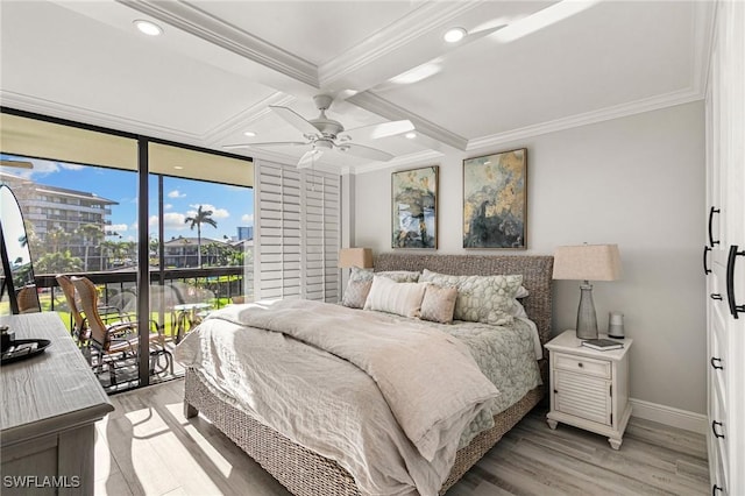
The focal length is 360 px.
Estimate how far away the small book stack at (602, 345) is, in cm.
270.5
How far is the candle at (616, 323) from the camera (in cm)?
291.4
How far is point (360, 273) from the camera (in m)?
4.188
